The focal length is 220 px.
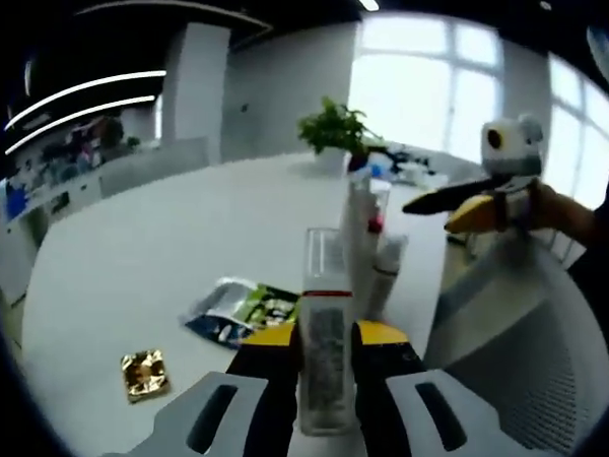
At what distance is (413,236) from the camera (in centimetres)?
46.9

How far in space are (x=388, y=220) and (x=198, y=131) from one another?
8.508 ft

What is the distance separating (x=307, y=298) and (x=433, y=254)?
1.293 ft

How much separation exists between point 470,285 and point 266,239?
37.5cm

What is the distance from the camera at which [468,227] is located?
133 millimetres

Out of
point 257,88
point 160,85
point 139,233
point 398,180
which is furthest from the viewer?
point 160,85

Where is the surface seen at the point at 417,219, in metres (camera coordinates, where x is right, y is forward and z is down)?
(0.326, 0.562, -0.026)

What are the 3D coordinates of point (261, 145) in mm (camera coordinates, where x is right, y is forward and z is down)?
(-619, 2851, -1164)

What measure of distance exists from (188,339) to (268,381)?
206 millimetres

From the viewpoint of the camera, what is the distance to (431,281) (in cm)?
31.6

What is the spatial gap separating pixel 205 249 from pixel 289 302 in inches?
8.14

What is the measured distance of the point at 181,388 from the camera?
0.480 ft

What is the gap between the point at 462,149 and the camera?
1661 mm

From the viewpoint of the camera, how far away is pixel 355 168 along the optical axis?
1.050m

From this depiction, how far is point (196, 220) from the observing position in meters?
0.482

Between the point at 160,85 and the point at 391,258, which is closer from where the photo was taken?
the point at 391,258

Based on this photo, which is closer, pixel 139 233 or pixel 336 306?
pixel 336 306

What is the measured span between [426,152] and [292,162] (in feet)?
4.998

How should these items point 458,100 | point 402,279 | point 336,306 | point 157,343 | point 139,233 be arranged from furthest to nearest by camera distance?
1. point 458,100
2. point 139,233
3. point 402,279
4. point 157,343
5. point 336,306

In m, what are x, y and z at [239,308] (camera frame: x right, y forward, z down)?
(-0.086, 0.257, 0.102)

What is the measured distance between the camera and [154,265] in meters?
0.318

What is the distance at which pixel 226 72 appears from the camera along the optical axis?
2641 millimetres

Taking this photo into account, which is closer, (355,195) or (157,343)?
(355,195)
